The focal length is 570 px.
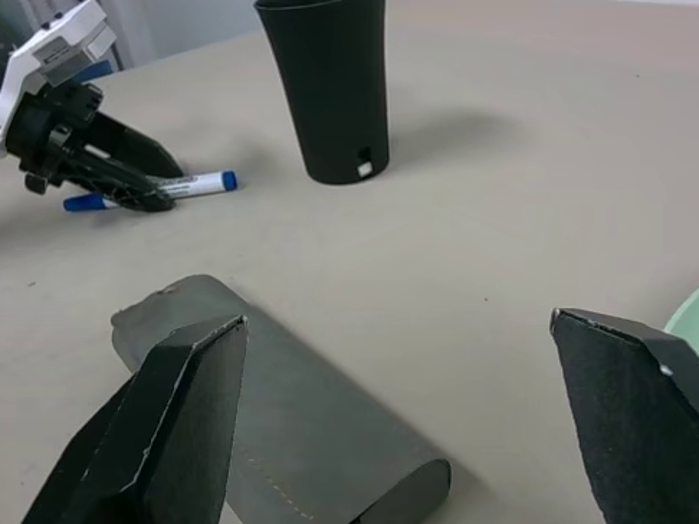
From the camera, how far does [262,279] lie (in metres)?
0.283

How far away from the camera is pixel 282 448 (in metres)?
0.164

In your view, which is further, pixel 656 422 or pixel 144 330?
pixel 144 330

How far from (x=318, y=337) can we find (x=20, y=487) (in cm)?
12.5

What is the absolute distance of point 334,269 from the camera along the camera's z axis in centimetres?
28.3

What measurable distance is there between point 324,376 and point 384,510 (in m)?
0.051

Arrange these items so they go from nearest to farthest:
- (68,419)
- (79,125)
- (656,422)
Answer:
(656,422) → (68,419) → (79,125)

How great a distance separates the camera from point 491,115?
0.405 metres

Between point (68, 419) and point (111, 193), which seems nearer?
point (68, 419)

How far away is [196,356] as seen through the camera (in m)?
0.076

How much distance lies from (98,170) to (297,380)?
8.98 inches

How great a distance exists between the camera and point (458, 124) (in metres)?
0.401

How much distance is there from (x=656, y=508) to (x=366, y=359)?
161mm

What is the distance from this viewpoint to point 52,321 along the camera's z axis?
280 millimetres

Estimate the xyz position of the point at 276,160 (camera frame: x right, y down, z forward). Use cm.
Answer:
(-5.1, -7.1, 39.7)

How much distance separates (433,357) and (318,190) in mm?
160

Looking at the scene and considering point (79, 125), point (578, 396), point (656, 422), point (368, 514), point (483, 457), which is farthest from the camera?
point (79, 125)

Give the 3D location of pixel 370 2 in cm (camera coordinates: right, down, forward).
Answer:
(1.1, -13.4, 29.4)

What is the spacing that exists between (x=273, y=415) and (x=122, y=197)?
233 millimetres

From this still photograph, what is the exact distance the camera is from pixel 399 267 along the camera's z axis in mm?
277

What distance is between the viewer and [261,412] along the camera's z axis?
0.179 metres

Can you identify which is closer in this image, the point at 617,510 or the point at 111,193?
the point at 617,510

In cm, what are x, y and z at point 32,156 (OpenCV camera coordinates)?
(-18.8, -6.3, 32.9)
